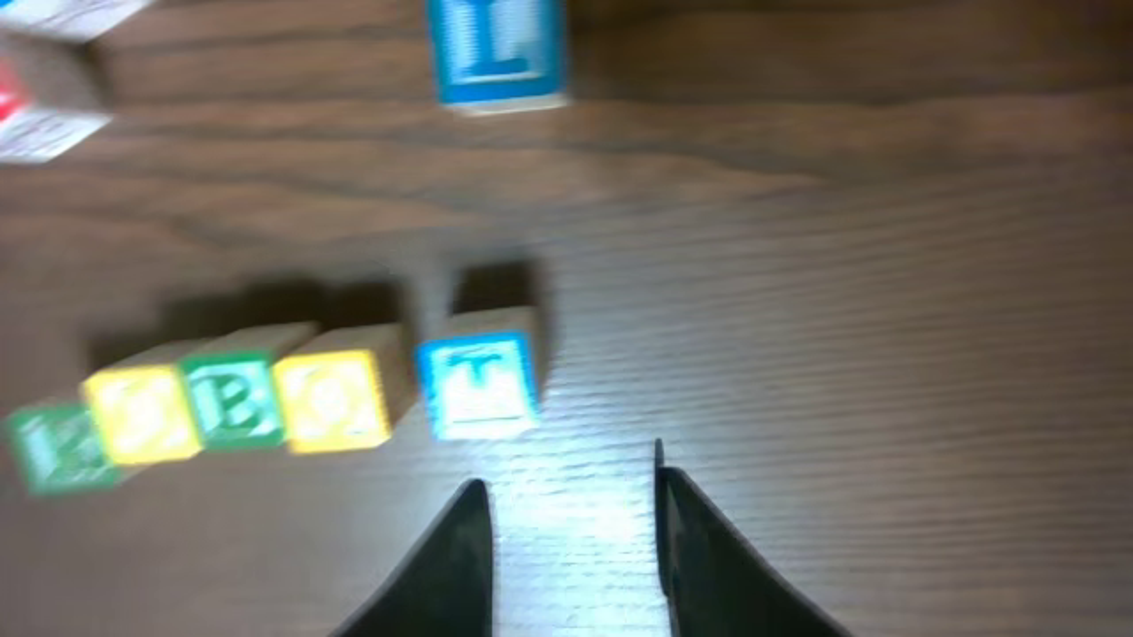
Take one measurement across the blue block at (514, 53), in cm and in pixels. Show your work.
True size ≈ 3.3 cm
Edges: (434, 58), (564, 51)
Apparent size = sqrt((564 - 434)^2 + (58 - 51)^2) = 130 px
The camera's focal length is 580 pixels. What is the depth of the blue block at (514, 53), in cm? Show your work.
Depth = focal length * true size / apparent size = 580 * 3.3 / 130 = 14.7 cm
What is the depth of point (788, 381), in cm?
18.9
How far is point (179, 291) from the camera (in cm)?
19.8
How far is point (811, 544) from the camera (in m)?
0.202
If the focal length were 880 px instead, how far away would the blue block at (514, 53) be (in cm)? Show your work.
Depth = focal length * true size / apparent size = 880 * 3.3 / 130 = 22.3 cm
